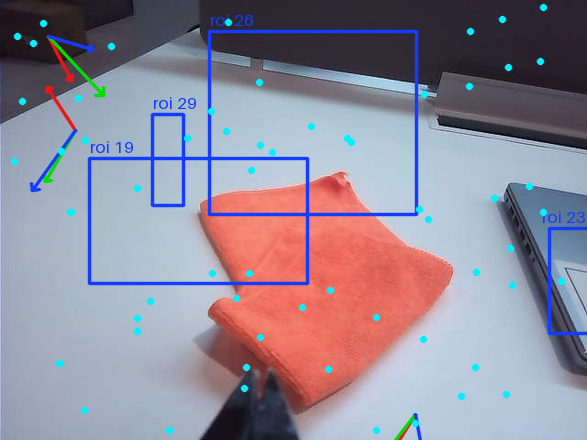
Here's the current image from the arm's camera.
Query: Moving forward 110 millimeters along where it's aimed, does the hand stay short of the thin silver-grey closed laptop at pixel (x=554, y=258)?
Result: yes
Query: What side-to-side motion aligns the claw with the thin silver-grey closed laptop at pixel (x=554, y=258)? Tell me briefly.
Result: Probably 214 millimeters to the right.
